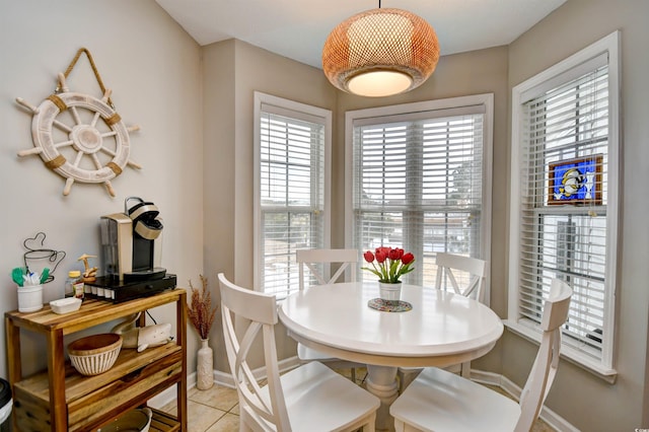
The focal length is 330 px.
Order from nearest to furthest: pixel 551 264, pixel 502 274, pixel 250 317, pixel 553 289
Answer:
1. pixel 250 317
2. pixel 553 289
3. pixel 551 264
4. pixel 502 274

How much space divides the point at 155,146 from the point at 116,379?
1.39 meters

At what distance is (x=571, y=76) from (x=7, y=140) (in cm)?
294

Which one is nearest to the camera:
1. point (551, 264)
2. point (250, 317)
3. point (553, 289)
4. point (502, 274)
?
point (250, 317)

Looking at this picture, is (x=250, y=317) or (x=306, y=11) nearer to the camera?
(x=250, y=317)

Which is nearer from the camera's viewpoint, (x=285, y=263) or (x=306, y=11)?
(x=306, y=11)

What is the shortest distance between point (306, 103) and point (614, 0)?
78.6 inches

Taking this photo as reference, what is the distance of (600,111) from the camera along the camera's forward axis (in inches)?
68.4

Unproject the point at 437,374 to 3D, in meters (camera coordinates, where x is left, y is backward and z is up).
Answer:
(-0.57, -1.65, -0.81)

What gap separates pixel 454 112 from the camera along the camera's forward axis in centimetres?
258

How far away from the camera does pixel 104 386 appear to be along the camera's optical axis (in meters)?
1.47

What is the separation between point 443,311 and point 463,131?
1.54 metres

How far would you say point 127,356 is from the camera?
1.68m

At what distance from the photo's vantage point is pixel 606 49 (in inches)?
65.6

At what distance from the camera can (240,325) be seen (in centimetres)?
245

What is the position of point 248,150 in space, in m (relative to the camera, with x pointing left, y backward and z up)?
(0.57, -2.47, 0.50)

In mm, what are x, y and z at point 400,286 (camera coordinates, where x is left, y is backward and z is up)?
(-413, -1776, -385)

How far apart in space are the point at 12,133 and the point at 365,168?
232cm

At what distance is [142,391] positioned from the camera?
5.36ft

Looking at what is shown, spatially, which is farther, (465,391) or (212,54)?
(212,54)

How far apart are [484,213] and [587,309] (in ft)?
3.03

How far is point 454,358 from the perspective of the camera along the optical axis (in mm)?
1272

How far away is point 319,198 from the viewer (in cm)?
295
